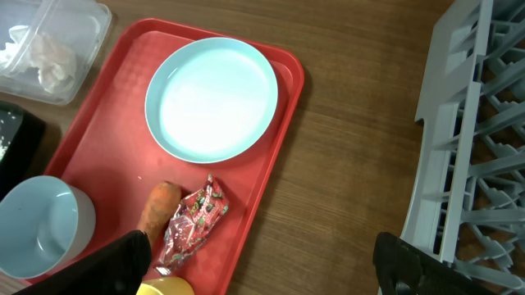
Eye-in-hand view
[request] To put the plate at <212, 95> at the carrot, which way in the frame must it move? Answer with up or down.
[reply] down
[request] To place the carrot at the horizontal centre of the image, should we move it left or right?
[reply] right
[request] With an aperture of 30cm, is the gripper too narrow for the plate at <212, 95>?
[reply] no
